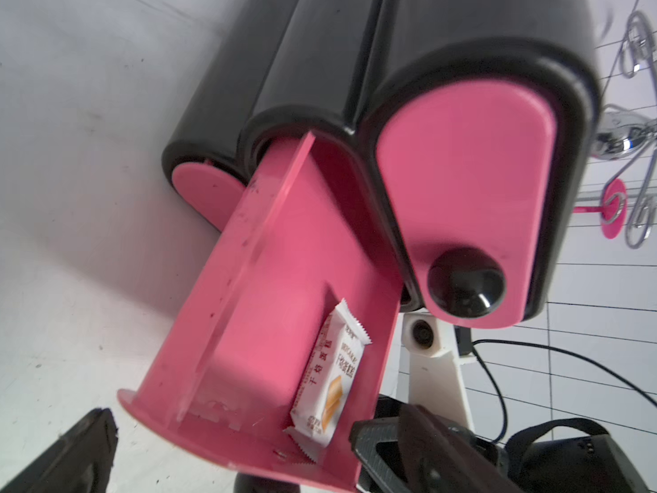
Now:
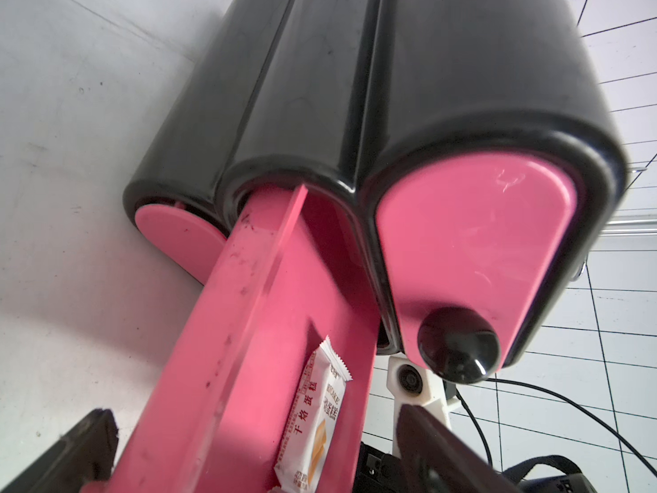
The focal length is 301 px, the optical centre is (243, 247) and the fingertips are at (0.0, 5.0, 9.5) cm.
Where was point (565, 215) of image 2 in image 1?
[549, 141]
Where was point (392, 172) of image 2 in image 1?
[387, 108]
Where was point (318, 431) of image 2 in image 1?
[333, 385]
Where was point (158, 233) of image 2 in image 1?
[190, 189]
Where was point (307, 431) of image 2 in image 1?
[321, 382]
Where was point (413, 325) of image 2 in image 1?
[424, 269]
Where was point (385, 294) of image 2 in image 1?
[397, 240]
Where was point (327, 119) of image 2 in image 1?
[333, 69]
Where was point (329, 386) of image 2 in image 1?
[344, 346]
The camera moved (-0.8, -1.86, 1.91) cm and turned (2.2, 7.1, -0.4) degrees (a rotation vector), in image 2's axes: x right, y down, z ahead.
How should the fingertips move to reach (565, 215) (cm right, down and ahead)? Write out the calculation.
In image 1: (549, 141)
Lens distortion: small
Corrected for the turn = (549, 141) rotated by (-2.2, -7.1, 0.4) degrees = (479, 166)
Shift in x = 479 − 565 = -86 px
Pixels from centre = 479 − 243 = 236 px
Depth = (focal length × move right − pixels from centre × move ahead) ÷ shift = (301 × (-0.8) − 236 × 1.91) ÷ (-86) = (-240.8 − 450.76) ÷ (-86) = -691.56 ÷ (-86) = 8.0 cm
Right of the camera = (x − centre x) × depth ÷ focal length = (565 − 243) × 8.0 ÷ 301 = 8.6 cm
Down from the camera = (y − centre y) × depth ÷ focal length = (215 − 247) × 8.0 ÷ 301 = -0.9 cm
From the fingertips = (right, down, depth) − fingertips = (8.6, -0.9, 8.0) − (0.0, 5.0, 9.5) = (8.6, -5.9, -1.5) cm
Between the fingers? no
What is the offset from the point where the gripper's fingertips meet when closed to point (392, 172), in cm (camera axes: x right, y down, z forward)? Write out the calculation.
In image 1: (387, 108)
Lens distortion: small
Corrected for the turn = (387, 108) rotated by (-2.2, -7.1, 0.4) degrees = (342, 129)
Shift in x = 342 − 392 = -50 px
Pixels from centre = 342 − 243 = 99 px
Depth = (focal length × move right − pixels from centre × move ahead) ÷ shift = (301 × (-0.8) − 99 × 1.91) ÷ (-50) = (-240.8 − 189.09) ÷ (-50) = -429.89 ÷ (-50) = 8.6 cm
Right of the camera ≈ 4.2 cm
Down from the camera ≈ -2.0 cm
From the fingertips = (right, down, depth) − fingertips = (4.2, -2.0, 8.6) − (0.0, 5.0, 9.5) = (4.2, -7.0, -0.9) cm
Between the fingers? no
